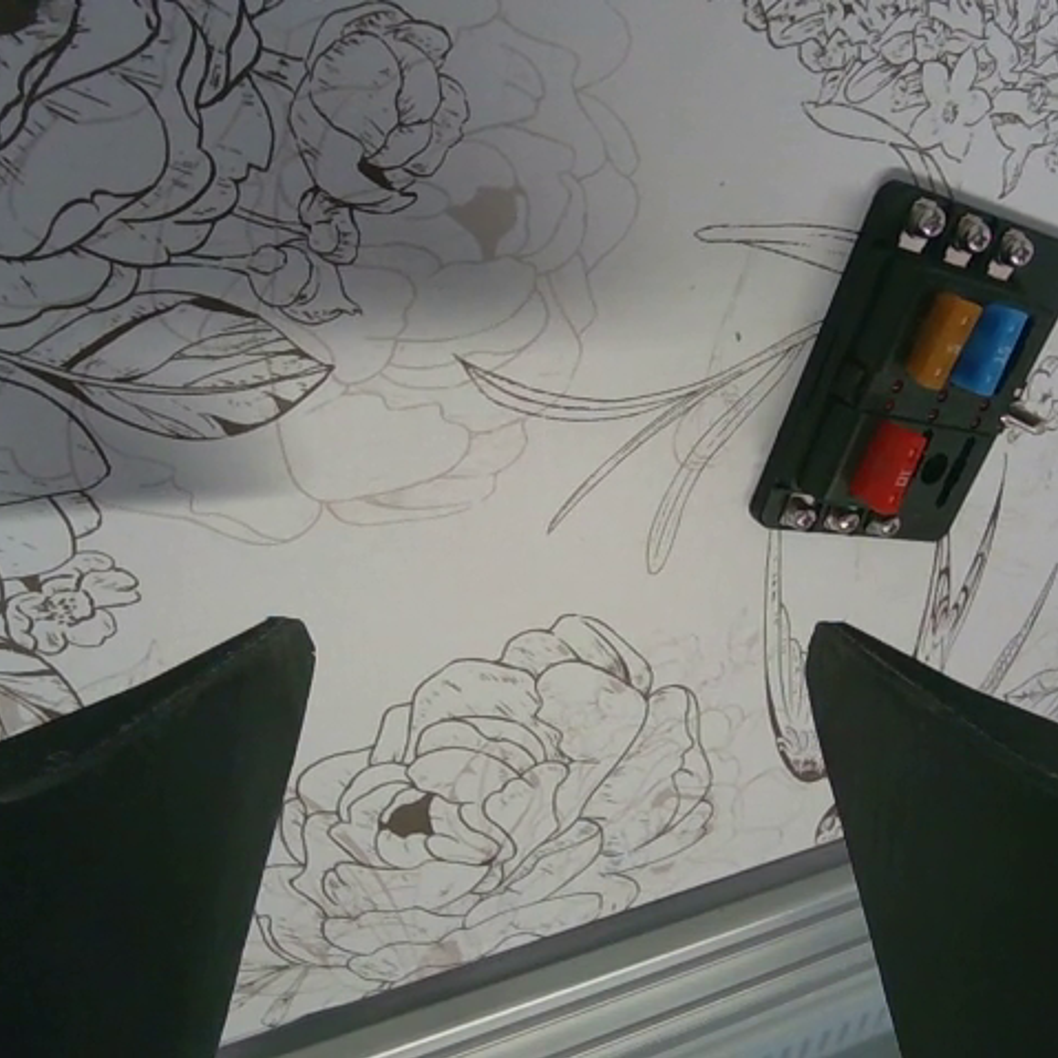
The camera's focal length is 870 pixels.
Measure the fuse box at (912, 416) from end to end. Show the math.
Physical size ≈ 8.3 cm
Endpoints: (866, 532), (995, 212)
Size in the image = √((995 − 866)² + (532 − 212)²) = 345 px
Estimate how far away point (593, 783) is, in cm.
25.2
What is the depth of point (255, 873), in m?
0.126
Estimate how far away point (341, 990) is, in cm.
25.6
